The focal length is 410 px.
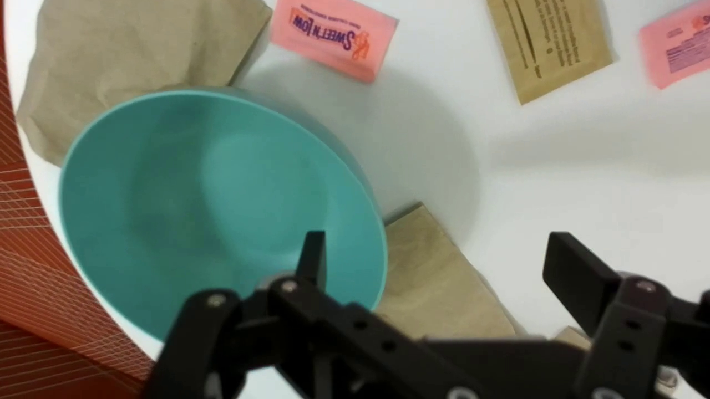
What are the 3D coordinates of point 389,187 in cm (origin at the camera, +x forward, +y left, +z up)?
(25.8, -2.0, 0.9)

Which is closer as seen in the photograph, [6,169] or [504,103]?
[504,103]

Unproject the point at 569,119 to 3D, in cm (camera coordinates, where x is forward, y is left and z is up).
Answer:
(22.7, -11.8, 4.6)

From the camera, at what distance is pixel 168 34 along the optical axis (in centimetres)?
21.4

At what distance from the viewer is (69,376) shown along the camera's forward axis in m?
0.766

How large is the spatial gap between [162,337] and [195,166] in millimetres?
105

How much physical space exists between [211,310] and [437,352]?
5.6cm

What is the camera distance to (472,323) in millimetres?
301

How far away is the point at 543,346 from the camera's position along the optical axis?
93mm

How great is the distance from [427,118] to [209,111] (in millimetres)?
122

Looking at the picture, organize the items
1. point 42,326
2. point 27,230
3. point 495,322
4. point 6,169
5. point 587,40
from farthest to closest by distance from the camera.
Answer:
point 42,326
point 27,230
point 6,169
point 495,322
point 587,40

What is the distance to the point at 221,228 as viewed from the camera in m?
0.274

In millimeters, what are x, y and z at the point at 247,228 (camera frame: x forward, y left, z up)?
(273, 75, -18)

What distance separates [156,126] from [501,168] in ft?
0.641

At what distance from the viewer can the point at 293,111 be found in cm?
21.0

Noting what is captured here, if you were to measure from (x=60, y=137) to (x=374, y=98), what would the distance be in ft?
0.620

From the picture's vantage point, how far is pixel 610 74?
214mm

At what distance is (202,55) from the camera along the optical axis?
21.6 centimetres

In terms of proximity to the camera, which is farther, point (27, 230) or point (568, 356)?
point (27, 230)

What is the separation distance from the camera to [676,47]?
0.205 metres

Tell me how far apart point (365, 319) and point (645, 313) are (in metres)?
0.066

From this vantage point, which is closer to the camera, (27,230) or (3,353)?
(27,230)

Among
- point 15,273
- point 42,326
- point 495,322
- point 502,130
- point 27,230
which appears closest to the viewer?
point 502,130
